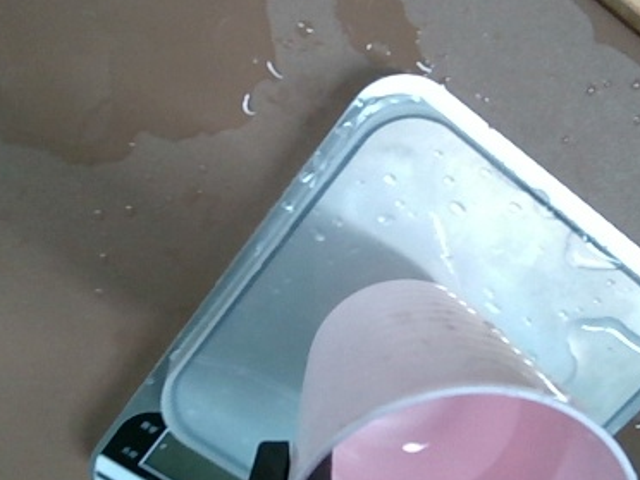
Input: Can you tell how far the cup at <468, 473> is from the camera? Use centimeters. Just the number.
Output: 18.7
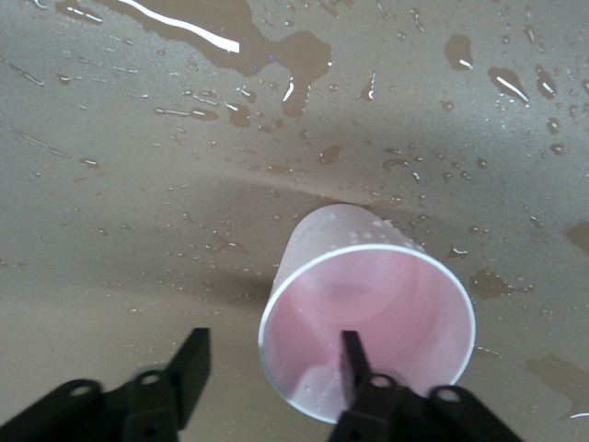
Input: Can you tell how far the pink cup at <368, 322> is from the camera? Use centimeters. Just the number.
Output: 18.8
